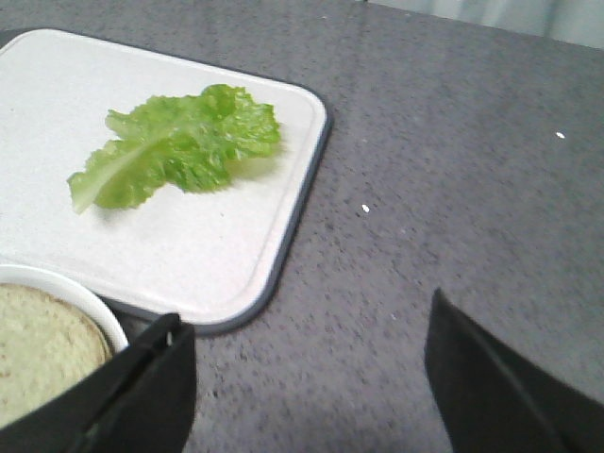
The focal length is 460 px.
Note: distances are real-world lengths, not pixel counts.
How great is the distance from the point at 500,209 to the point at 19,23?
47.8 centimetres

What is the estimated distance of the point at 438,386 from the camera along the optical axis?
0.108m

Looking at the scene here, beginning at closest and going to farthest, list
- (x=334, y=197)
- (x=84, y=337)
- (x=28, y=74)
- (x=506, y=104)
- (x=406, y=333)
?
(x=84, y=337), (x=406, y=333), (x=334, y=197), (x=28, y=74), (x=506, y=104)

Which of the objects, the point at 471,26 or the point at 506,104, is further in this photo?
the point at 471,26

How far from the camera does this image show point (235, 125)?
0.352 m

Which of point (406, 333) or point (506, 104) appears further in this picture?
point (506, 104)

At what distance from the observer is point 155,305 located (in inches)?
10.93

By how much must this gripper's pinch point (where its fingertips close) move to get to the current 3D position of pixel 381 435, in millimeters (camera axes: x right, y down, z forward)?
(41, 86, 134)

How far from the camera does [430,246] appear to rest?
33.0 cm

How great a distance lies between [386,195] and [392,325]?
10.7 cm

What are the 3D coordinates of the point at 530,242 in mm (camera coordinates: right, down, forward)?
(168, 19, 340)

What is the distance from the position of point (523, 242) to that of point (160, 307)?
0.836ft

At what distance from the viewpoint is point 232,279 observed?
0.961ft

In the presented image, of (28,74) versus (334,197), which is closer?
(334,197)

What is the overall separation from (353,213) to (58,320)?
201 mm

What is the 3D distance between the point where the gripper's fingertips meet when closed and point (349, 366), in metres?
0.167

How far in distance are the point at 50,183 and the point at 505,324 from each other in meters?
0.322

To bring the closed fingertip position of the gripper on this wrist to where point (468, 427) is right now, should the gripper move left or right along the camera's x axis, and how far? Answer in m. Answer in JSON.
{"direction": "right", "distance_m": 0.030}

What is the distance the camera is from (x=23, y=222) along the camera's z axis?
30.8 centimetres

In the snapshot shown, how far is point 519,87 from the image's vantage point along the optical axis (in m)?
0.458

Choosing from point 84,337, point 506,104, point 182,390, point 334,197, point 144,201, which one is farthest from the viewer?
point 506,104

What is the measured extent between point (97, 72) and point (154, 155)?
13.2 cm

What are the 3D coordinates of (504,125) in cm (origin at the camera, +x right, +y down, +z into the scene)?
(18.4, -8.1, 42.1)

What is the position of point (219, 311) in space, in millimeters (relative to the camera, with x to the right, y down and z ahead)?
(-48, 58, 279)

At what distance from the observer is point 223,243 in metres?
0.311

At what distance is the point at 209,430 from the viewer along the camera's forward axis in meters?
0.245

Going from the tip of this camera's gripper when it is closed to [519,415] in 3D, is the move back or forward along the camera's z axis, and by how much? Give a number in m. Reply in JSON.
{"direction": "back", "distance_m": 0.046}
